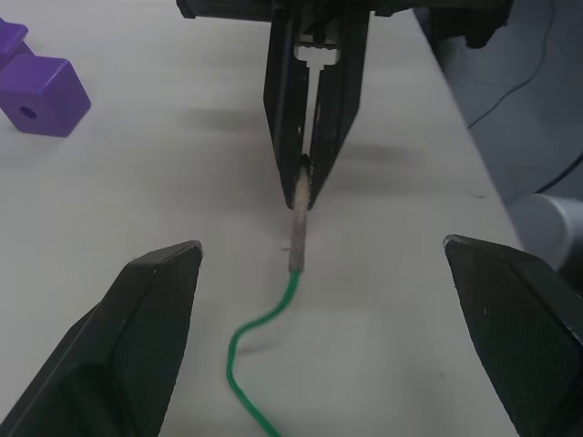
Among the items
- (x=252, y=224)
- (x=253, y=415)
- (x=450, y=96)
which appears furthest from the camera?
(x=450, y=96)

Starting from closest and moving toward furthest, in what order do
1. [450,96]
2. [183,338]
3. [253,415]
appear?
[183,338] < [253,415] < [450,96]

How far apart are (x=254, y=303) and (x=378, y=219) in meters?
0.063

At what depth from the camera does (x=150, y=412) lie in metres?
0.067

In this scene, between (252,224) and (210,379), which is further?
(252,224)

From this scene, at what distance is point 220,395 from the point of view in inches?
4.34

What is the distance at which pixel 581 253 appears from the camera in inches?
10.92

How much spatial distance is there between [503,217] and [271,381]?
12.4cm

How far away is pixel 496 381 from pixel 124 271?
0.082 meters

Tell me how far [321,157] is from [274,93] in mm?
26

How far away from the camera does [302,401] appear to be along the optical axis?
11.1 centimetres

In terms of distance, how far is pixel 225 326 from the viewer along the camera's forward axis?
0.404 feet

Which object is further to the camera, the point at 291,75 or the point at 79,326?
the point at 291,75

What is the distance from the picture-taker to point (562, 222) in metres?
0.292

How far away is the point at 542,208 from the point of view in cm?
31.1

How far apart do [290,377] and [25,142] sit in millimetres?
180

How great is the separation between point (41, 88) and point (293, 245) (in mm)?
144

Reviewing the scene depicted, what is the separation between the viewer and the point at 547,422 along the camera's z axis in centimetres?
6.1

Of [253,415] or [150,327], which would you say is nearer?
[150,327]

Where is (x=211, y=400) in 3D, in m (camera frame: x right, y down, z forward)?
(-0.024, 0.056, 0.109)

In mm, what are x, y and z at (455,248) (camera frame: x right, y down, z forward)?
(43, 8, 94)

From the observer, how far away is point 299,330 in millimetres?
124

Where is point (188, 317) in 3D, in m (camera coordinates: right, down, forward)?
(-0.027, 0.026, 0.094)
